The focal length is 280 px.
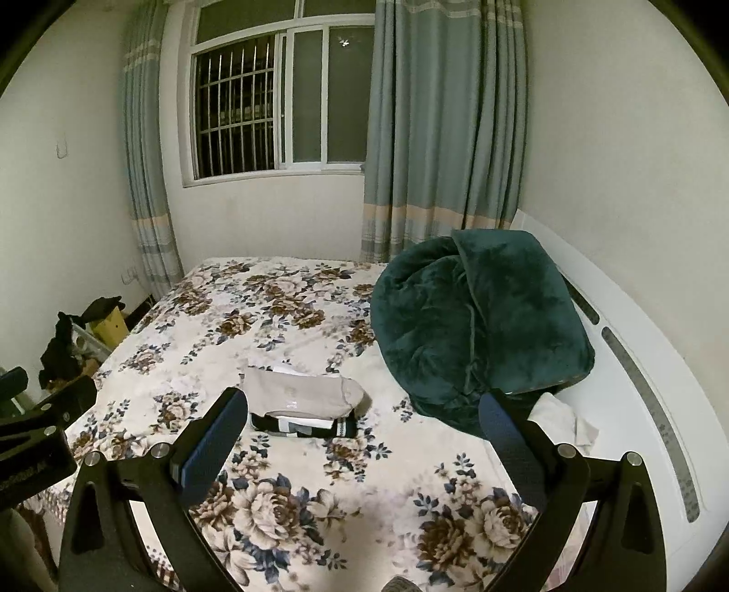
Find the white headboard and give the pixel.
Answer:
[638, 346]

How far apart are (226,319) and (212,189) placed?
100.1cm

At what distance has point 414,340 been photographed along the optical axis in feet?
2.654

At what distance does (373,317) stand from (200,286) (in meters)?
0.916

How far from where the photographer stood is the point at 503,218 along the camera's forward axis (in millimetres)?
1326

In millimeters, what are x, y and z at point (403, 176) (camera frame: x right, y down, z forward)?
(207, -659, 1300)

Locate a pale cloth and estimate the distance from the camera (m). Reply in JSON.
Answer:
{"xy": [563, 421], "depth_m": 0.593}

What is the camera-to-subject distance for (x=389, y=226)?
1450 mm

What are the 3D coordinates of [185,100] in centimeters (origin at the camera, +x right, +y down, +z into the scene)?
(-116.4, -135.7, 116.8)

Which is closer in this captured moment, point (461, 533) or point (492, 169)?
point (461, 533)

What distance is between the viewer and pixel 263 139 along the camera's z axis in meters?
1.466

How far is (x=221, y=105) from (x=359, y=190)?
117.7 cm

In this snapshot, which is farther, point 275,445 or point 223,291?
point 223,291

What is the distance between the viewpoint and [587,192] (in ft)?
2.216

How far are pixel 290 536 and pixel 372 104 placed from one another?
63.62 inches

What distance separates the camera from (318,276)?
1.309 metres

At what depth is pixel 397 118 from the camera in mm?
1123

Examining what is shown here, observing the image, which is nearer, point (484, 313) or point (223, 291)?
point (484, 313)

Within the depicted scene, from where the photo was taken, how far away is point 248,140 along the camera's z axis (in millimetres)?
1477
